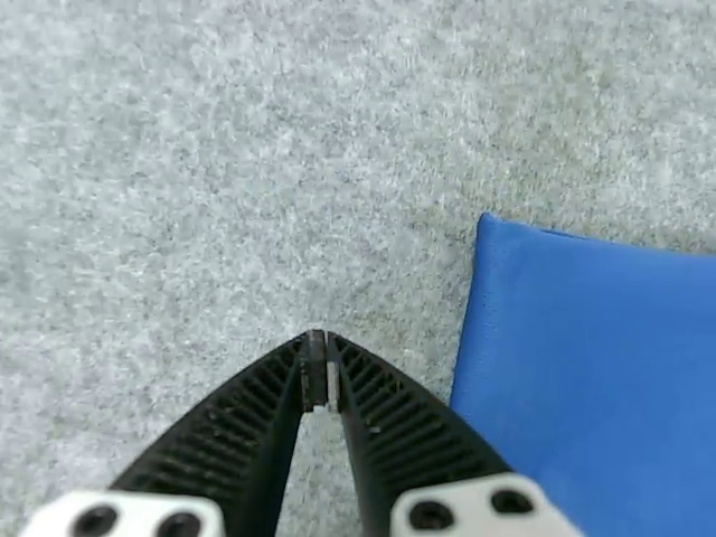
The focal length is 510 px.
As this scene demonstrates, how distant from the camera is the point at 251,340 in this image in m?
0.14

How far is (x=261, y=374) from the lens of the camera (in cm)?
11.1

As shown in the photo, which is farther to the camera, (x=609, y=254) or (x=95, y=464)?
(x=609, y=254)

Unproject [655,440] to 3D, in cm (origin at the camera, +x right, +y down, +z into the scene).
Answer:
(10.0, 5.7, 16.4)

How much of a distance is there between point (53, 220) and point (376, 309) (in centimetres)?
9.1

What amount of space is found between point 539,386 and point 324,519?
0.08 m

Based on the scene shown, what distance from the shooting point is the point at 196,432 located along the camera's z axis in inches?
3.63

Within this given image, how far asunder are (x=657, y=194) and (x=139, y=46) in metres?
0.17

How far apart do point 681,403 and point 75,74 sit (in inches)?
8.10

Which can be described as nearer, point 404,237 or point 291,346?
point 291,346

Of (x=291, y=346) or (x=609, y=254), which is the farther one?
(x=609, y=254)

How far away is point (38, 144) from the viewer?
0.13m

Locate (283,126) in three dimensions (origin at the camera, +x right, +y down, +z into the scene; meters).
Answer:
(-0.018, -0.039, 0.145)

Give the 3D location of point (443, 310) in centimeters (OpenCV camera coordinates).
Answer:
(3.0, 1.5, 15.5)

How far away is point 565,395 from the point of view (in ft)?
0.52

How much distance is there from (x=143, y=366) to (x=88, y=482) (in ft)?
0.11

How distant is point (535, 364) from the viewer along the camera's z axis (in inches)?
6.16

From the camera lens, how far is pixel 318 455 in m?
0.15

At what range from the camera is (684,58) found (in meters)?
0.17

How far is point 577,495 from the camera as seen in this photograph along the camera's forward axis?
0.16m

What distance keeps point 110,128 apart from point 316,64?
0.06 m
